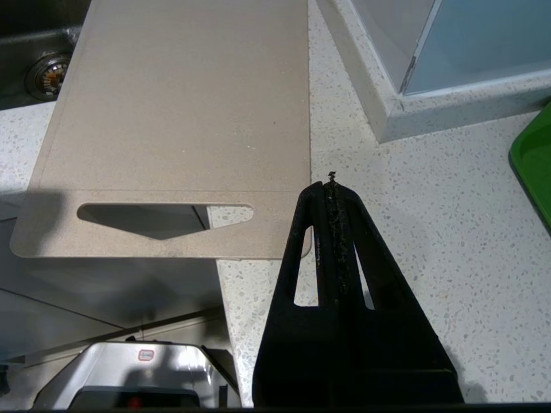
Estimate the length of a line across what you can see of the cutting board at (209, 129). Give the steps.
Real size ≈ 24.8 cm
Opposite edges: (48, 128), (309, 130)
Size in pixels = √((309 - 48)² + (130 - 128)²) = 261 px
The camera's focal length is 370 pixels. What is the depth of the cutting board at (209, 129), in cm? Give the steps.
Distance = focal length · real size / size in pixels = 370 · 24.8 / 261 = 35.2 cm
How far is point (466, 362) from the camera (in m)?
0.257
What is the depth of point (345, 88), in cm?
36.2
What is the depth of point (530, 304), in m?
0.276
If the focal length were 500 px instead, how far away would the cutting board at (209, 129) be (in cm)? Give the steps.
Distance = focal length · real size / size in pixels = 500 · 24.8 / 261 = 47.5 cm
